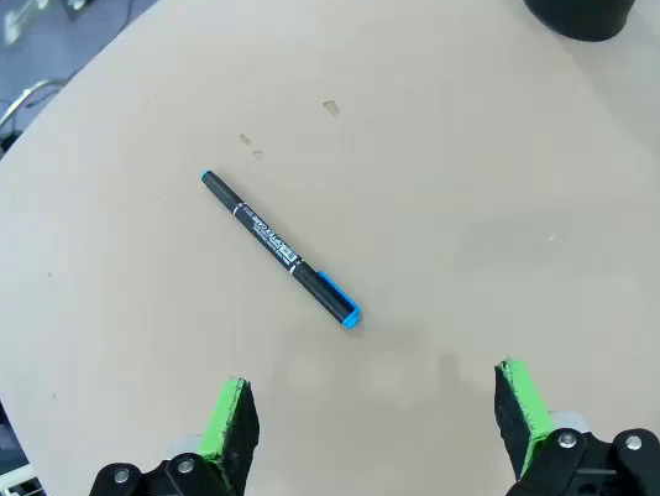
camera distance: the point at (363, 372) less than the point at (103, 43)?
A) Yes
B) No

A

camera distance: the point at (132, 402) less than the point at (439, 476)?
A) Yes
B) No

B

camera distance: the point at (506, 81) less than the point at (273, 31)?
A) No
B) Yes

B

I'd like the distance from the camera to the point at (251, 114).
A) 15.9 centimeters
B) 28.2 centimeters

B

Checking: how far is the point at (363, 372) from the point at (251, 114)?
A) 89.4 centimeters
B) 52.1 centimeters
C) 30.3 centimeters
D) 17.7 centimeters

D

